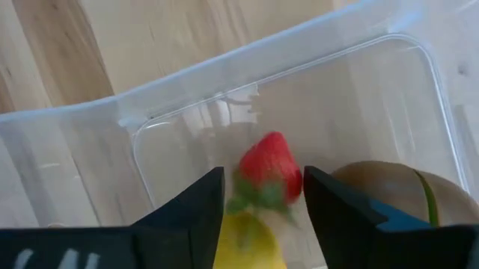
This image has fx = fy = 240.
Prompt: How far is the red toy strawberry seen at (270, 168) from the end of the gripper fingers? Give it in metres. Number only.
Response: 0.004

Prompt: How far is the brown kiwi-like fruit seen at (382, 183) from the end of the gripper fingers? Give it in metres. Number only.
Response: 0.047

